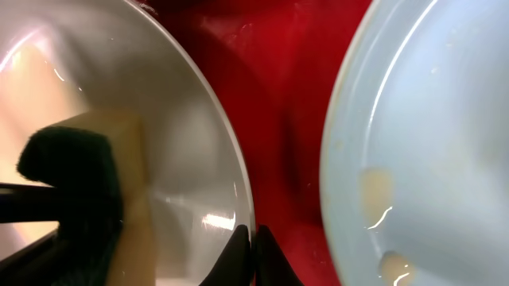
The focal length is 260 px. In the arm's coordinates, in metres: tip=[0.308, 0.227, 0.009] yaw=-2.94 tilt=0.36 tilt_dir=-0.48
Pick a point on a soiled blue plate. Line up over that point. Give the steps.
Soiled blue plate: pixel (430, 159)
Spot straight below the gripper: (262, 215)
Gap right in the picture ≈ 0.058 m
Gap up in the picture ≈ 0.031 m
Picture right, in the arm's axes = (cos(yaw), sin(yaw)) = (cos(-2.94), sin(-2.94)) = (-0.980, -0.200)
Picture up, in the arm's axes = (-sin(yaw), cos(yaw)) = (0.200, -0.980)
Move = gap right * picture right + gap up * picture up = 0.058 * (-0.980, -0.200) + 0.031 * (0.200, -0.980) = (-0.051, -0.042) m
New position = tip + move = (0.308, 0.227) + (-0.051, -0.042) = (0.257, 0.185) m
Distance to move = sqrt((-0.051)^2 + (-0.042)^2) = 0.066 m
Already lined up (within 0.02 m)? 0.066 >= 0.02, so no
